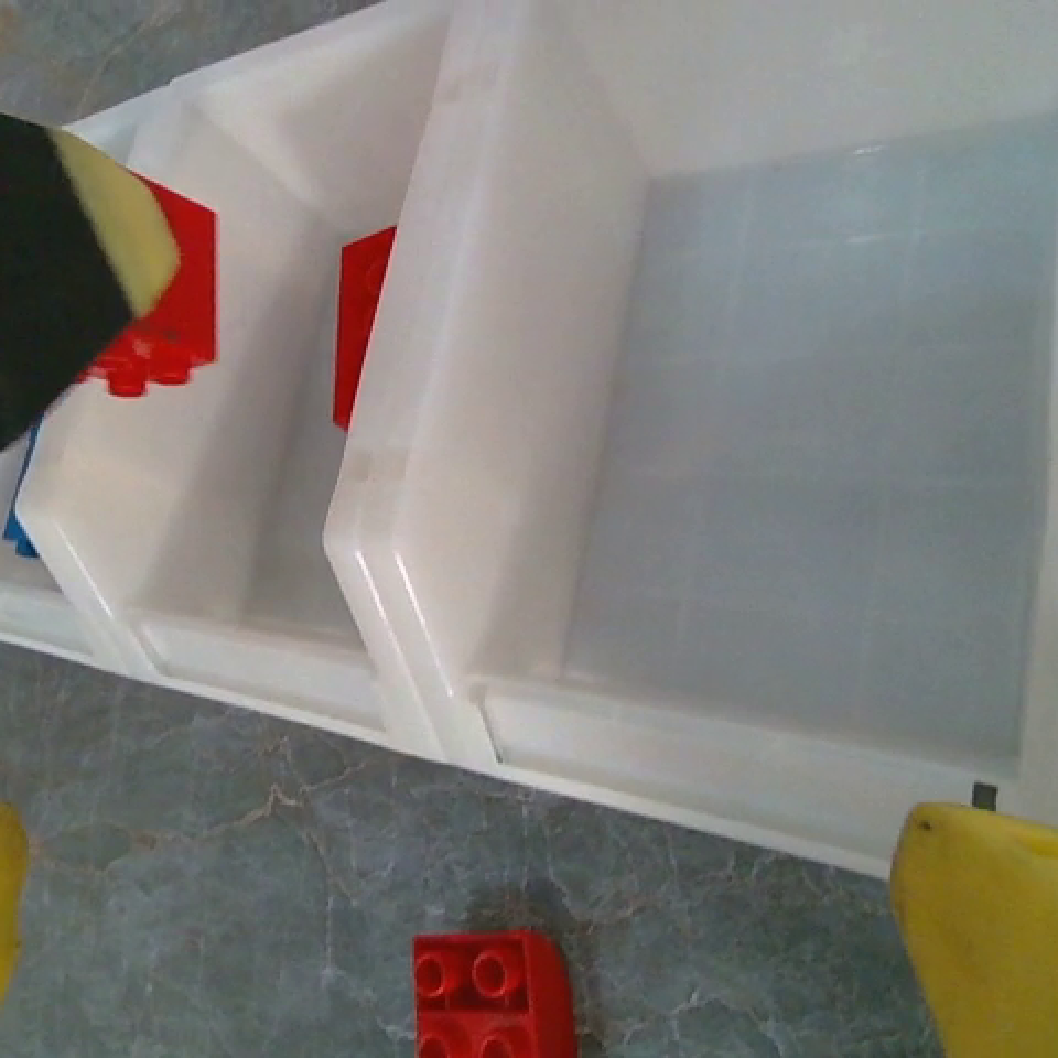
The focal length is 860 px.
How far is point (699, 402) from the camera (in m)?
0.222
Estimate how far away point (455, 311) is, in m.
0.174
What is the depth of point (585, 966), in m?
0.200
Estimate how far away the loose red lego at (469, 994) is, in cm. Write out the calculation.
Physical size ≈ 3.6 cm
Endpoints: (415, 994), (571, 994)
Size in pixels = 571 - 415 = 156 px
Depth = focal length · physical size / size in pixels = 860 · 3.6 / 156 = 19.8 cm
